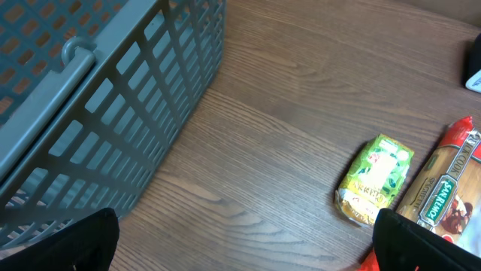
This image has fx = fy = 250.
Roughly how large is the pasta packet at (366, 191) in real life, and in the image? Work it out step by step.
Physical size ≈ 13.7 cm
Opposite edges: (350, 219), (397, 142)
Apparent size = √((397 - 350)² + (219 - 142)²) = 90 px
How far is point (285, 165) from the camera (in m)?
0.395
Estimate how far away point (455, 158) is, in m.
0.354
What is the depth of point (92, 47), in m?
0.152
